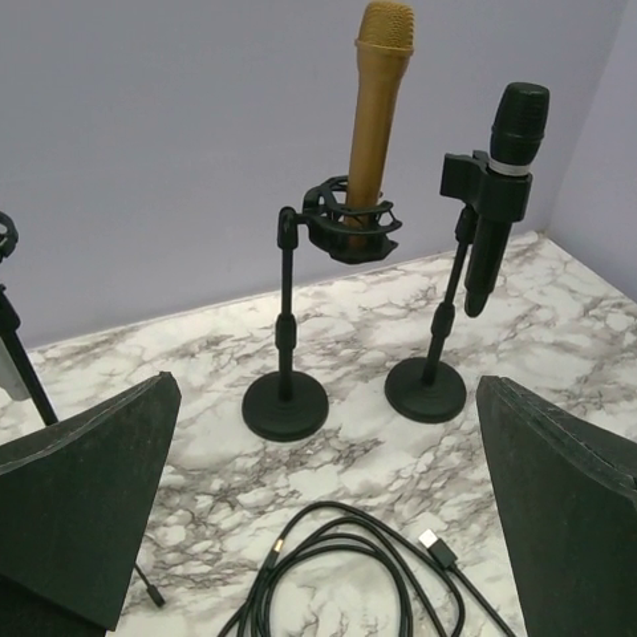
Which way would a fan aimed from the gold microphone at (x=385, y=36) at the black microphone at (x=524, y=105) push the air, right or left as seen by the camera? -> right
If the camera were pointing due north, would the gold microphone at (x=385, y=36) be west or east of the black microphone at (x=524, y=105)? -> west
